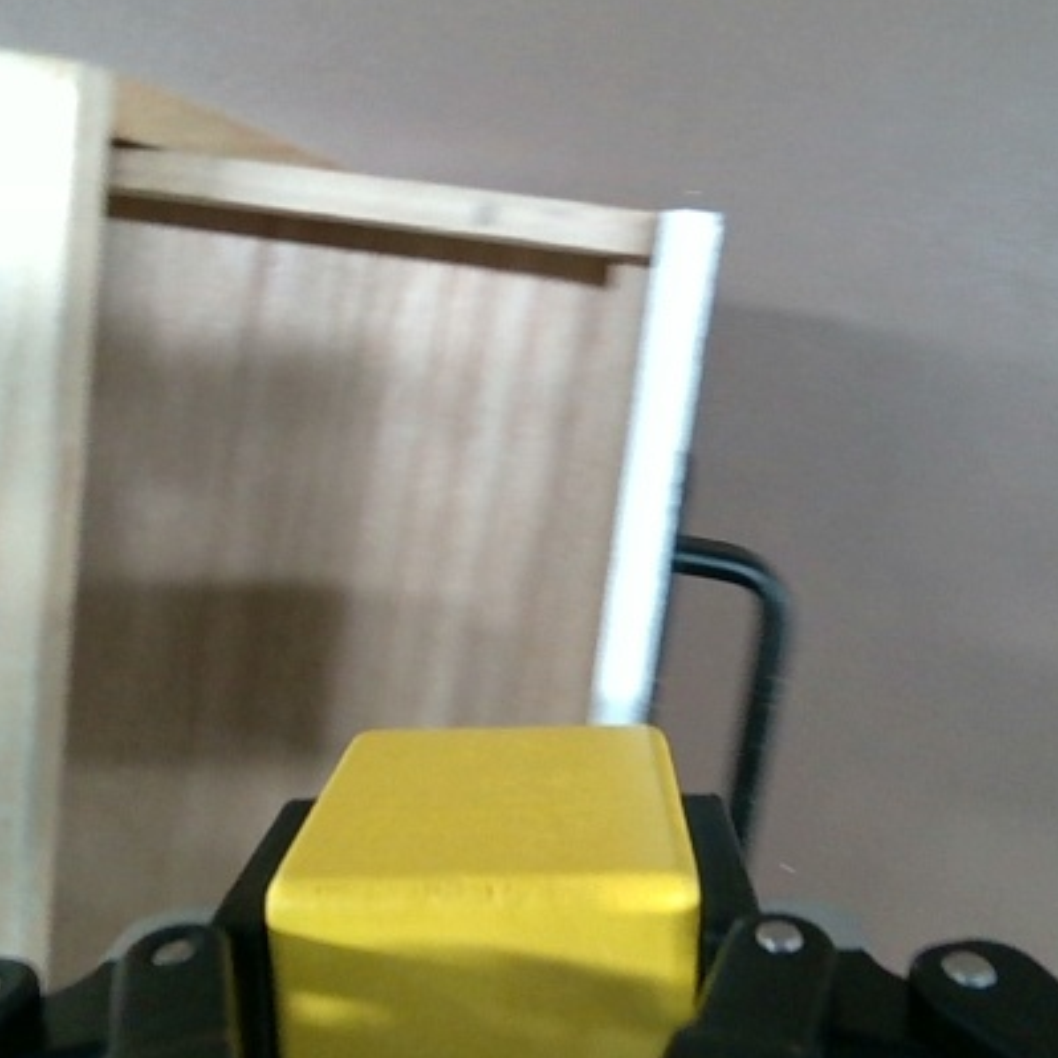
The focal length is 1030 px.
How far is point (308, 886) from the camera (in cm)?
11.8
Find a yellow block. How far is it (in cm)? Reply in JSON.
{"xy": [486, 905], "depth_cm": 11.4}
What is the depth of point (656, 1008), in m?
0.12
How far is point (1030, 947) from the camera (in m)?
0.41
